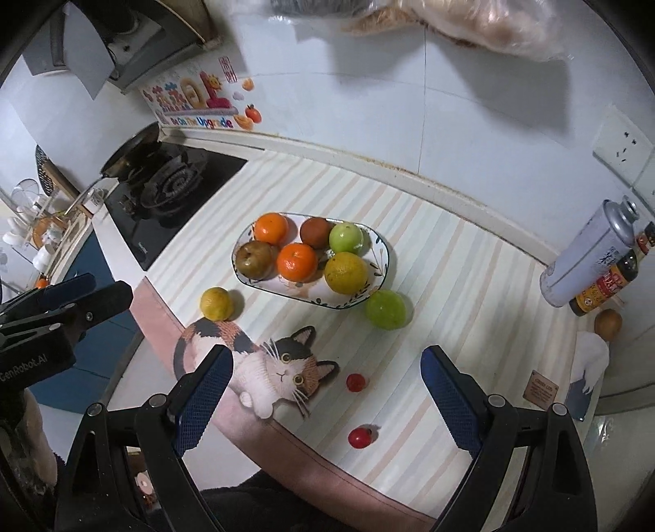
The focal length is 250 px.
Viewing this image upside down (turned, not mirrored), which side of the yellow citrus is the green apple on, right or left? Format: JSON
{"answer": "left"}
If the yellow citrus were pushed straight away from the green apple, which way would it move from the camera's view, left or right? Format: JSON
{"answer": "left"}
